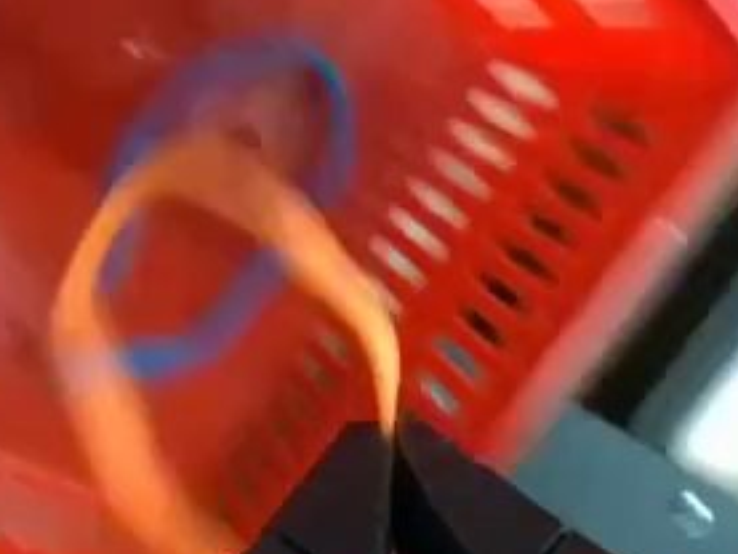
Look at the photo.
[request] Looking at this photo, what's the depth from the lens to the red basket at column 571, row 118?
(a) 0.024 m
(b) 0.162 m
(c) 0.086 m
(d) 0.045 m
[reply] (b) 0.162 m
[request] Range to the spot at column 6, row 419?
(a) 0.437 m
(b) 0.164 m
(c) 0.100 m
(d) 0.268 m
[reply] (b) 0.164 m
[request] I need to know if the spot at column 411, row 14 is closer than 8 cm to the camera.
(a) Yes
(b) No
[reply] (b) No
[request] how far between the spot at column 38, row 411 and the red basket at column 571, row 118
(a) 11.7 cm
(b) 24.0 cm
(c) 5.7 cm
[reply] (a) 11.7 cm
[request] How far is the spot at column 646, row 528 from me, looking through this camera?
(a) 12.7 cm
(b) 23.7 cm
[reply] (b) 23.7 cm
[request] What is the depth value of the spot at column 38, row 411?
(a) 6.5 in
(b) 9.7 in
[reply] (a) 6.5 in
